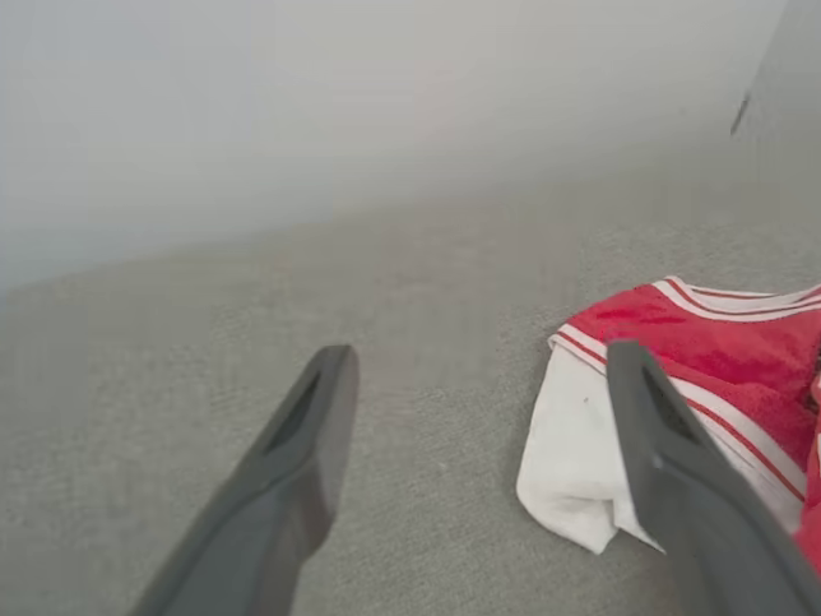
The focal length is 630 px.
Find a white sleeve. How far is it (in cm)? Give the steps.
Position in the image: (573, 469)
Edge pixels: (544, 378), (595, 552)
Apparent size = sqrt((595 - 544)^2 + (552 - 378)^2) = 181 px
Real size: about 8.2 cm
Distance = focal length * real size / apparent size = 630 * 8.2 / 181 = 28.5 cm
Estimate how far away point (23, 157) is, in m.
0.405
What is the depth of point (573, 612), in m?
0.247
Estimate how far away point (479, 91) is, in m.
0.533
